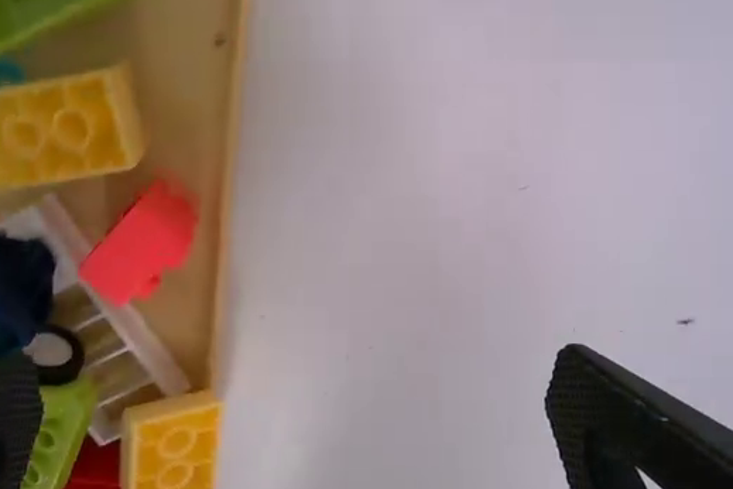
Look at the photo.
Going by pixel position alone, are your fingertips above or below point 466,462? above
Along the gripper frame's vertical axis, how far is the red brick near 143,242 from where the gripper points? down 0.022 m
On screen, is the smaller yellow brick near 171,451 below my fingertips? yes
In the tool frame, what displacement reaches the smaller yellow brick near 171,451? left 0.044 m, down 0.102 m and forward 0.064 m
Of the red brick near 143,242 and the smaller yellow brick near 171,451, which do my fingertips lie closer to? red brick
